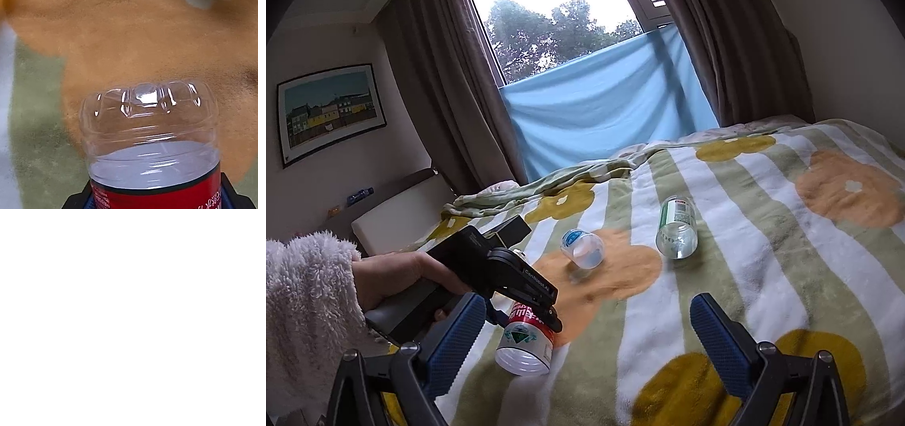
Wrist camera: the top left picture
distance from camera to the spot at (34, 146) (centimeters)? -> 11.9 cm.
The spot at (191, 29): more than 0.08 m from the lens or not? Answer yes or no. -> yes
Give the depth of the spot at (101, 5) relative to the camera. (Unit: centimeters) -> 12.1 cm.
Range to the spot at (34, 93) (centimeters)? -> 11.8 cm, roughly.
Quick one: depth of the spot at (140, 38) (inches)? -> About 4.7 in.
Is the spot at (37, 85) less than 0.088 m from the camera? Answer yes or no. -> no
